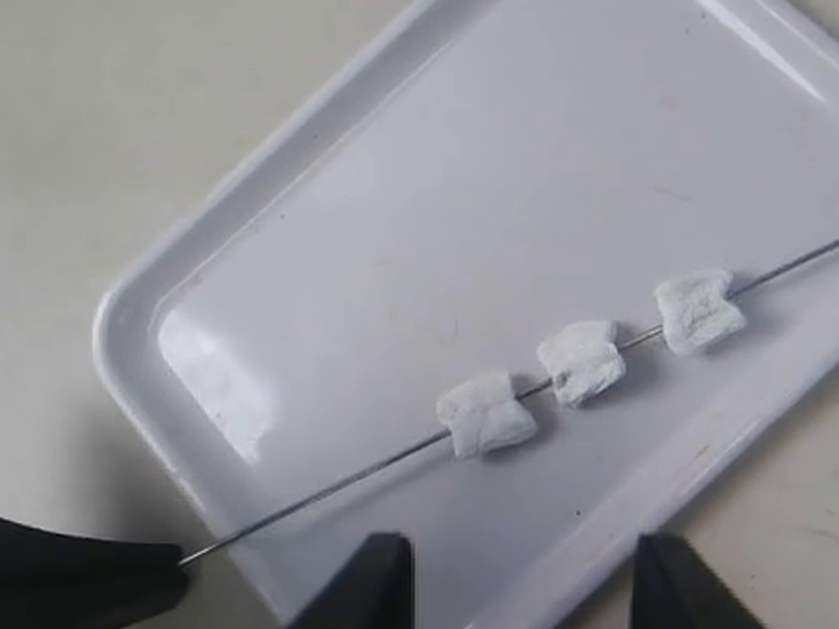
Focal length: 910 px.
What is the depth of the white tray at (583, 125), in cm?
30.5
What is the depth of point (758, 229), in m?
0.300
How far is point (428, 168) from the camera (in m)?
0.328
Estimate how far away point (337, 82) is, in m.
0.333
